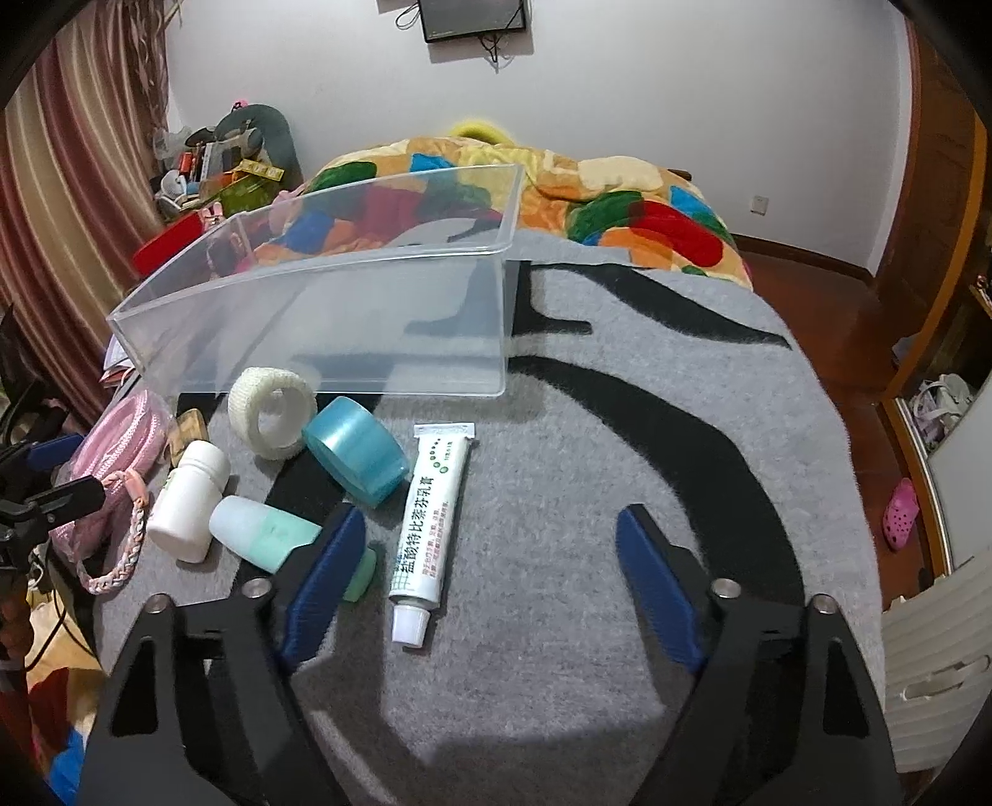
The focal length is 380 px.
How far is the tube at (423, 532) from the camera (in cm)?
11.9
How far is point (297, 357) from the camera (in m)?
0.17
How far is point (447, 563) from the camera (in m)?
0.12
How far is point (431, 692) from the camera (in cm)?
8.9
